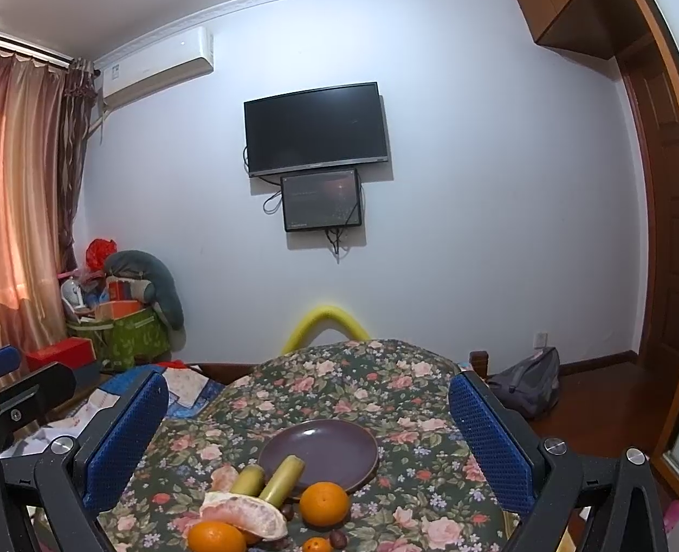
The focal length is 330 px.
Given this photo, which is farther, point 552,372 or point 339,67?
point 339,67

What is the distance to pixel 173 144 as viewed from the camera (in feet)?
5.693

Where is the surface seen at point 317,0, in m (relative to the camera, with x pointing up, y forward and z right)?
(1.660, 1.514, -0.079)

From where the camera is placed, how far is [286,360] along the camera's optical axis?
3.149ft

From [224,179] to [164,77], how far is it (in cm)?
82.9

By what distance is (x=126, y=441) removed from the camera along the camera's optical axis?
0.076m

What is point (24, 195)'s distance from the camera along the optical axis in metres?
1.244

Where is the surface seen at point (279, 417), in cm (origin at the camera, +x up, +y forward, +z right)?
(-32.2, 70.9, -13.1)

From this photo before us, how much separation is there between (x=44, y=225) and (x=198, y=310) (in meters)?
1.139

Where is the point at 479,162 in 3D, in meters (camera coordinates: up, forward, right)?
(0.590, 1.584, 0.742)

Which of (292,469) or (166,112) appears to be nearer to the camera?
(292,469)

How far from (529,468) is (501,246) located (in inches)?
70.10

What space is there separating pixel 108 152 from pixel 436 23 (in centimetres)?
225.8

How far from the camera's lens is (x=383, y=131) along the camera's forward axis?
154.9cm

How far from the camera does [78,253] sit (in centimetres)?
182.3

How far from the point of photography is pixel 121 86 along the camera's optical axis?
1576 millimetres

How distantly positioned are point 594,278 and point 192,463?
2.144 meters

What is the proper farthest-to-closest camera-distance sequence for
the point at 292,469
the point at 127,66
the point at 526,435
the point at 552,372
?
the point at 127,66
the point at 552,372
the point at 292,469
the point at 526,435

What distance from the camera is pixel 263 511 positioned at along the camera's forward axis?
324 millimetres

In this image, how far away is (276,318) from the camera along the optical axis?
180.9 centimetres

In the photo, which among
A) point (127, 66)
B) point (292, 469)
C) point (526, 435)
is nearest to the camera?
point (526, 435)

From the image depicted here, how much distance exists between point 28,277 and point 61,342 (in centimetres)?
71.4

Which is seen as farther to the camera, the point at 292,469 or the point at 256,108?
the point at 256,108
